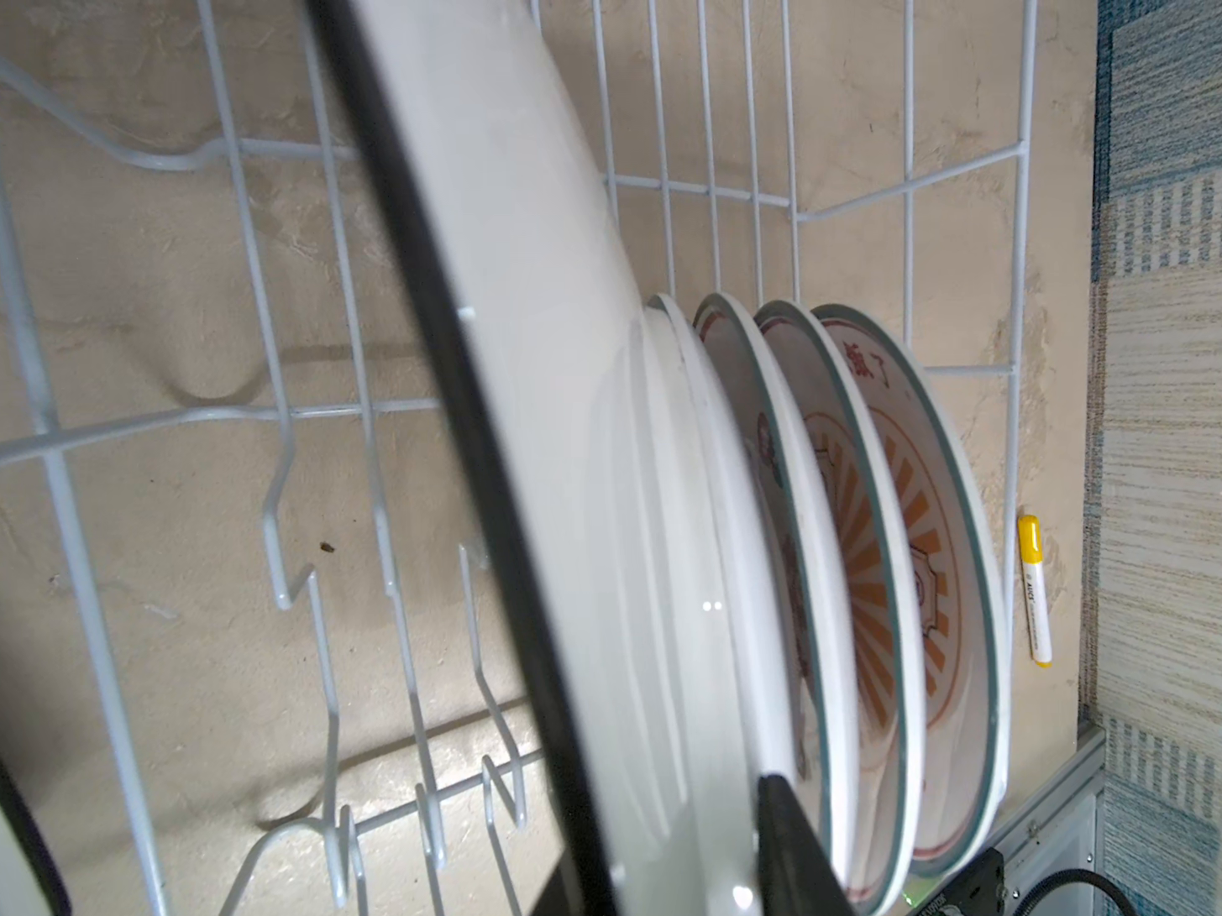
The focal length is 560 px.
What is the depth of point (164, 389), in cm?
18.8
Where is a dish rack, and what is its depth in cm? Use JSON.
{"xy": [335, 827], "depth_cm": 23.0}
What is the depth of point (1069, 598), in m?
0.54
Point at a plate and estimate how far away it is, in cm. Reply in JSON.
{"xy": [811, 585], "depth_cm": 11.7}
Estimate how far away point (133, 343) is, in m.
0.18
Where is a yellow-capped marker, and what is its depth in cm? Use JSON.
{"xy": [1030, 540], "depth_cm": 47.4}
